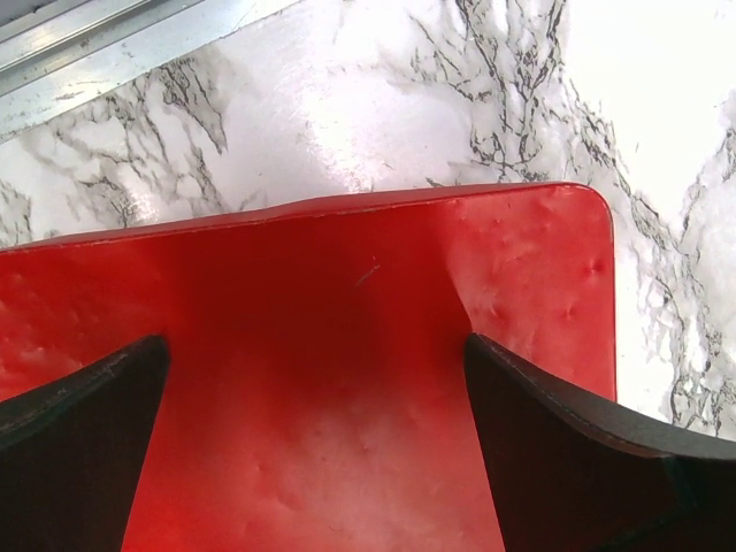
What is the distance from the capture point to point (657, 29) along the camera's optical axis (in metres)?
0.217

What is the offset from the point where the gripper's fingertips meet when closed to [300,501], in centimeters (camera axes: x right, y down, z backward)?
(-0.5, 5.1, -0.8)

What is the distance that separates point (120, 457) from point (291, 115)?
0.478ft

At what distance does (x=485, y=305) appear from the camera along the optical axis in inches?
5.81

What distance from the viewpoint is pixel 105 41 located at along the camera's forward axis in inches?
8.31

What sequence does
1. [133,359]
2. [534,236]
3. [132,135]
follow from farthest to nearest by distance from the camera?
[132,135]
[534,236]
[133,359]

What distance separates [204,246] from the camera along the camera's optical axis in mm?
140

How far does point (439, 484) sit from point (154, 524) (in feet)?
0.306

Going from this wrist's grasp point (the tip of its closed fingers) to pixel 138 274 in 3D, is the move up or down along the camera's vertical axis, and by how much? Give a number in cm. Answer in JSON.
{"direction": "up", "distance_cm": 2.1}

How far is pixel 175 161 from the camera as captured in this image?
20.3 centimetres

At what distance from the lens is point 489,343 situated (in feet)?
0.446

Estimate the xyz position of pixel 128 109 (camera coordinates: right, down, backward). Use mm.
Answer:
(-98, -68, -197)

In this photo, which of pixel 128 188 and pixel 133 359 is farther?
pixel 128 188

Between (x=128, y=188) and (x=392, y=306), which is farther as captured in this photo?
(x=128, y=188)

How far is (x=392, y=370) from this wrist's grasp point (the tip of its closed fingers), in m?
0.025

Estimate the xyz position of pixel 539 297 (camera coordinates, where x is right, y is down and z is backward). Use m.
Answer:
(0.050, 0.006, -0.148)

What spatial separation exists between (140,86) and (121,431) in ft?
0.478

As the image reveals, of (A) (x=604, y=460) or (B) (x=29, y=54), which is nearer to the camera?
(A) (x=604, y=460)

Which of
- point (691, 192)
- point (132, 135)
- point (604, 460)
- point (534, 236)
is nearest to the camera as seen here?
point (604, 460)

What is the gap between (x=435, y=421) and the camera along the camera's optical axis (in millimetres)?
153

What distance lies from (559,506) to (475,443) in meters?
0.066

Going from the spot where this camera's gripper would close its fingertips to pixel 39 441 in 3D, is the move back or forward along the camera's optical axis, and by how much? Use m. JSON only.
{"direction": "back", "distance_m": 0.068}

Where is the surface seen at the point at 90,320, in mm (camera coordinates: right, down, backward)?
(-83, 13, -143)

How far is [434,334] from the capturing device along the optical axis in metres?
0.148

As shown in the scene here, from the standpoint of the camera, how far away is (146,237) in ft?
0.457

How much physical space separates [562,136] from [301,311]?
0.145m

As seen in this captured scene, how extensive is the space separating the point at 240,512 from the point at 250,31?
180 mm
